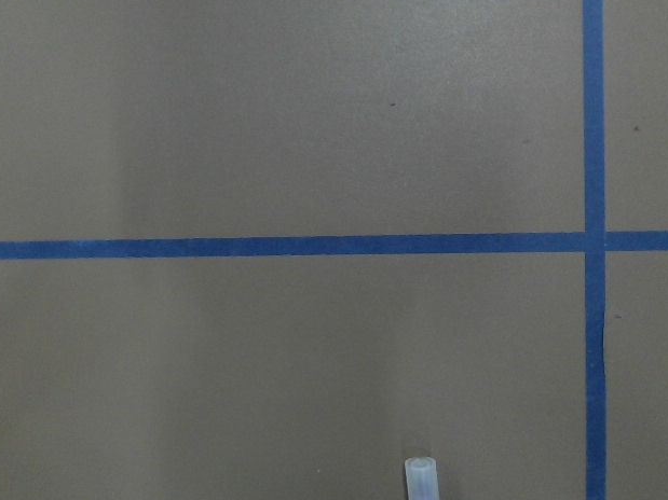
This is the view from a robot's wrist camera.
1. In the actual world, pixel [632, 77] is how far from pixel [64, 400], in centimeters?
Around 34.6 centimeters.
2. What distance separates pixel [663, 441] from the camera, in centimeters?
Around 25.2 centimeters.
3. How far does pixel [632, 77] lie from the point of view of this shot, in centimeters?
Around 25.1 centimeters.
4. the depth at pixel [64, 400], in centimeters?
Around 27.4 centimeters.
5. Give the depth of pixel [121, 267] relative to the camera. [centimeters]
Around 27.1 centimeters.
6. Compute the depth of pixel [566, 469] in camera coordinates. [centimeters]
Around 25.5 centimeters.
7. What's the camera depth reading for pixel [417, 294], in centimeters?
Around 26.0 centimeters.
